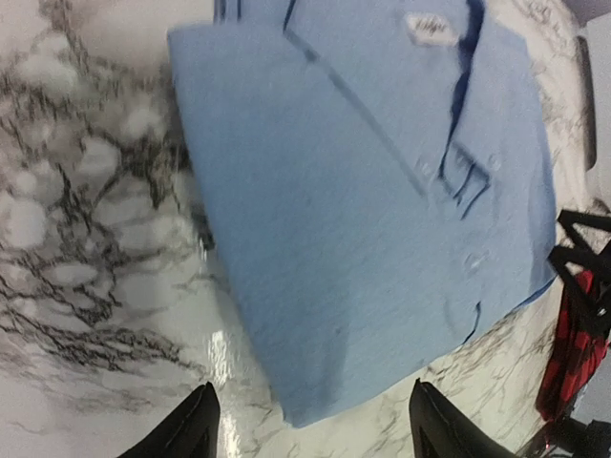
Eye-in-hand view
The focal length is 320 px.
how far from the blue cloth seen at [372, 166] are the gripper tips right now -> Right now, the blue cloth seen at [372, 166] is 93 millimeters from the gripper tips.
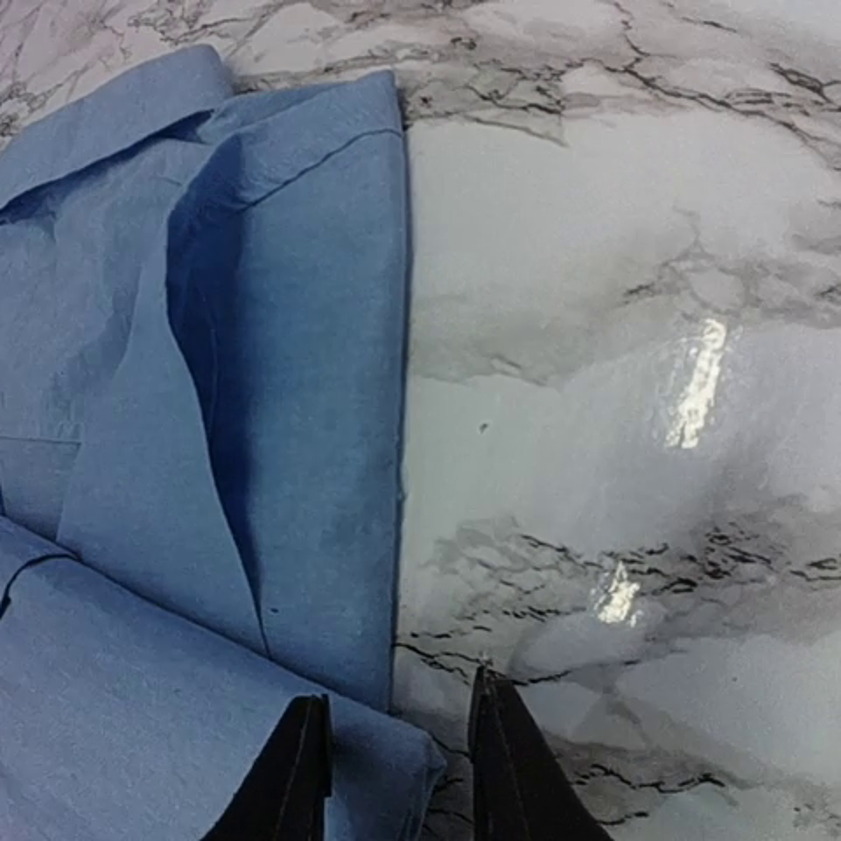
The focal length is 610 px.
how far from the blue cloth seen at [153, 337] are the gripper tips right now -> Right now, the blue cloth seen at [153, 337] is 108 millimeters from the gripper tips.
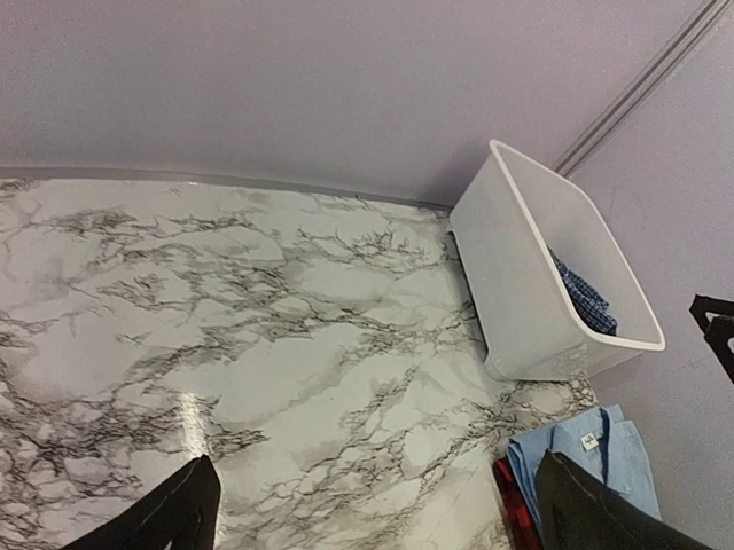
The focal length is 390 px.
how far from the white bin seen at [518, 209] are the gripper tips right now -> Right now, the white bin seen at [518, 209] is 426 millimeters from the gripper tips.
